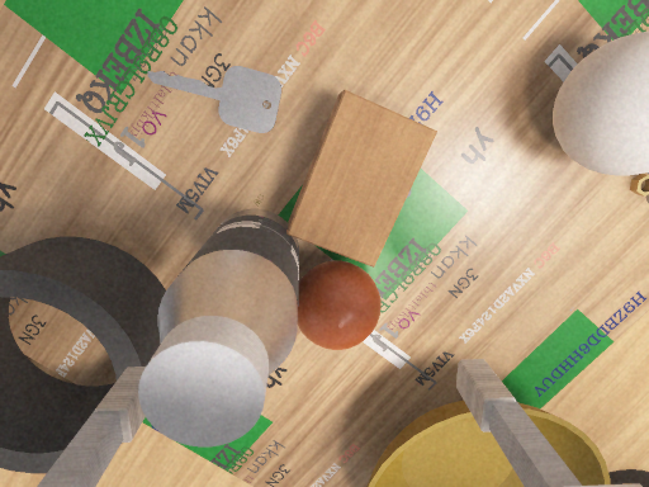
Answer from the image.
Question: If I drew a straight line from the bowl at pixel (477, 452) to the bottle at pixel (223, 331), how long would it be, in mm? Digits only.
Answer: 219

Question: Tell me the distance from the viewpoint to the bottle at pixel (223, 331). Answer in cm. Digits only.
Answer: 9.8

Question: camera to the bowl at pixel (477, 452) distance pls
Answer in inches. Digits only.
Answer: 9.7

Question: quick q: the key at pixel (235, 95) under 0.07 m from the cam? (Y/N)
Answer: N

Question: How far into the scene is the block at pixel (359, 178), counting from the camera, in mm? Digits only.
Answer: 172

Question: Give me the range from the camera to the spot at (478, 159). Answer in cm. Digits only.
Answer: 20.0

